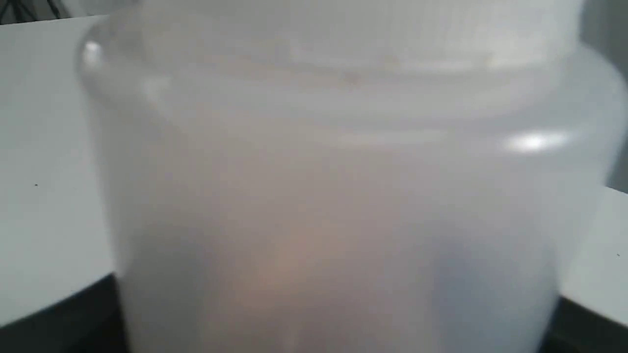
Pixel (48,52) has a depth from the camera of 18.9in.
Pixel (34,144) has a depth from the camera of 11.9in.
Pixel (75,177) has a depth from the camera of 10.8in.
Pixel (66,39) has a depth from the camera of 20.7in.
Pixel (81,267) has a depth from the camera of 8.2in.
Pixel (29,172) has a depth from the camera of 10.7in.
